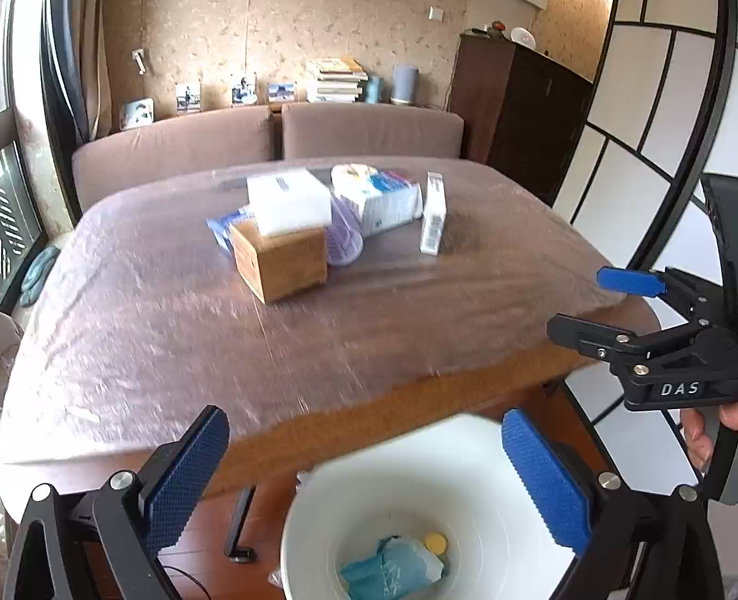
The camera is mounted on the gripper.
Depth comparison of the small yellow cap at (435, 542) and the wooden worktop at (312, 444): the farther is the small yellow cap.
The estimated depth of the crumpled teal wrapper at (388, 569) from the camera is 34.4 centimeters.
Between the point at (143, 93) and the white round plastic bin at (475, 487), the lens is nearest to the white round plastic bin at (475, 487).
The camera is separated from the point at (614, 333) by 13.3 centimeters.
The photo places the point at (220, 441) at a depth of 9.4 centimeters.
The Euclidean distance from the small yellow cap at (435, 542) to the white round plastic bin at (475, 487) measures 14.1 centimeters.
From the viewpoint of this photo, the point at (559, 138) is 161.3 centimeters away.
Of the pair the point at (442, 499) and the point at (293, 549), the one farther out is the point at (442, 499).
